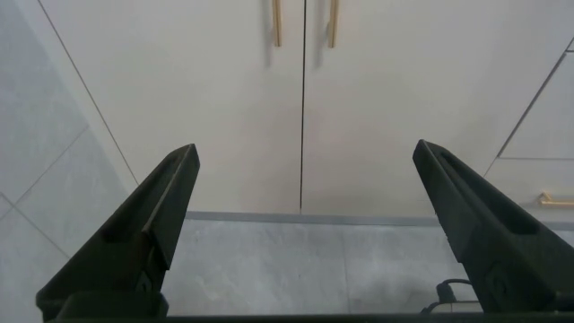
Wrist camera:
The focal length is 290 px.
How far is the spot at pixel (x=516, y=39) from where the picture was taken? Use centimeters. about 41.9 centimeters
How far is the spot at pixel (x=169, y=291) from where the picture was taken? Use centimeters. about 72.1 centimeters
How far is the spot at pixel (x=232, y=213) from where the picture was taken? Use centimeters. about 81.8 centimeters
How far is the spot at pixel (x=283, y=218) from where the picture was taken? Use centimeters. about 82.5 centimeters
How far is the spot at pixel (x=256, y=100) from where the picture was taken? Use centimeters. about 51.5 centimeters
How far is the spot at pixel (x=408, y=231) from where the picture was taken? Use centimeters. about 82.4 centimeters
